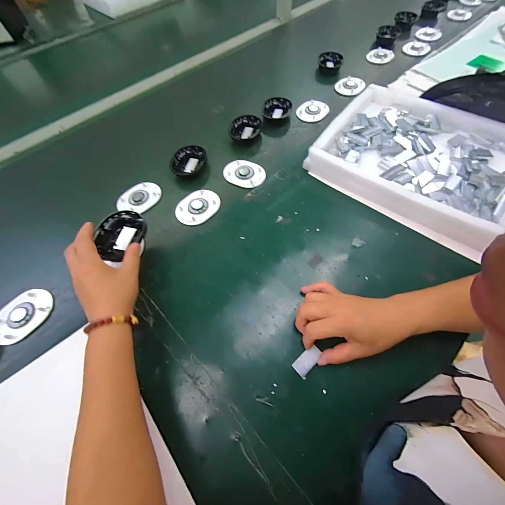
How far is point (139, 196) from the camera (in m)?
0.468
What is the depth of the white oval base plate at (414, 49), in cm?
72.6
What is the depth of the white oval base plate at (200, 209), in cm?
45.6
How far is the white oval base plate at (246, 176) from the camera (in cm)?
49.6
